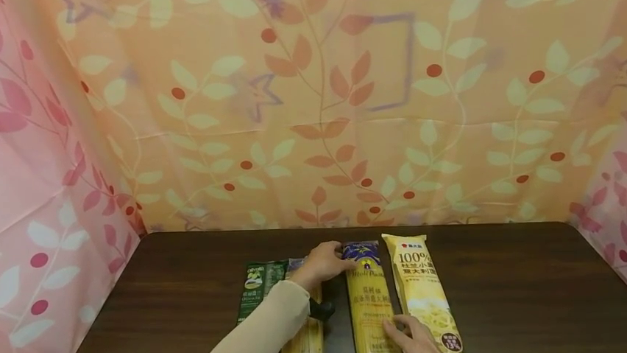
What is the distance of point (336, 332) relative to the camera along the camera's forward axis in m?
0.631

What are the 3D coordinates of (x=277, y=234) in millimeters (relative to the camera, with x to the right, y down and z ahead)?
(-94, 167, 904)

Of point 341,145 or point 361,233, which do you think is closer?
point 341,145

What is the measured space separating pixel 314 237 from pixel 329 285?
0.828 ft

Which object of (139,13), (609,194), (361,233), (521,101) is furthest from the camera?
(361,233)

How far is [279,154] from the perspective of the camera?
0.686 m

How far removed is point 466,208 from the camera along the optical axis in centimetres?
78.6

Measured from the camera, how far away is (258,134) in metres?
0.648

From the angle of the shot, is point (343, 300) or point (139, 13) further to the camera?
point (343, 300)

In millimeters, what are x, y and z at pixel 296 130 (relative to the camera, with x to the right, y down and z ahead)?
(-32, -98, 653)

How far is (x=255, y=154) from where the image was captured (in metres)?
0.683

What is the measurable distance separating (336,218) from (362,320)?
0.272 metres

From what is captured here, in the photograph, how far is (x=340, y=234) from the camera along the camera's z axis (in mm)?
953

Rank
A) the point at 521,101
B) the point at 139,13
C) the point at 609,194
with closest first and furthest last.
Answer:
the point at 139,13, the point at 521,101, the point at 609,194

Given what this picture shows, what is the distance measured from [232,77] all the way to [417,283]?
535mm

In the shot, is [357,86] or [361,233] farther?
[361,233]

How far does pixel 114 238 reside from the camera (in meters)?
0.719

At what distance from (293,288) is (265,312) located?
0.058 metres

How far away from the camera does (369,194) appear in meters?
0.757

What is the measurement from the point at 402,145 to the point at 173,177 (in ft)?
1.568

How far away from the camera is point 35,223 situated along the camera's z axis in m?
0.516

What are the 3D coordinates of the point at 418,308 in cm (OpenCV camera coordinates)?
(18.2, 25.5, 61.8)

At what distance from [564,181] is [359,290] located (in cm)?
50.0
